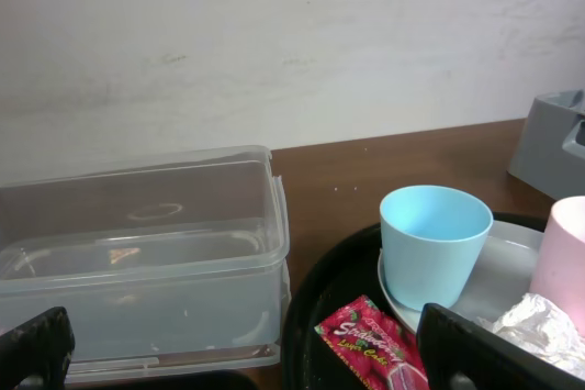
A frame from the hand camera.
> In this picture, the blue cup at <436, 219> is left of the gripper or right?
That's right.
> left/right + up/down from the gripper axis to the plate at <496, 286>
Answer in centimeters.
It's 21.7 centimeters right and 13.2 centimeters down.
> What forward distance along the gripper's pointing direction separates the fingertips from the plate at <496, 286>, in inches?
Still 6.8 inches.
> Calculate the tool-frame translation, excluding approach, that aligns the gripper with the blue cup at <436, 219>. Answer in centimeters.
Move 15.6 centimeters right and 7.2 centimeters down.
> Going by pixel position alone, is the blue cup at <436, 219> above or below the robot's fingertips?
In the picture, the blue cup at <436, 219> is above the robot's fingertips.
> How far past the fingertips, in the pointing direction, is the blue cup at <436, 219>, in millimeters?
The blue cup at <436, 219> is 186 millimeters ahead.
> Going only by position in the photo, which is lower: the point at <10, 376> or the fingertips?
The point at <10, 376> is lower in the photo.
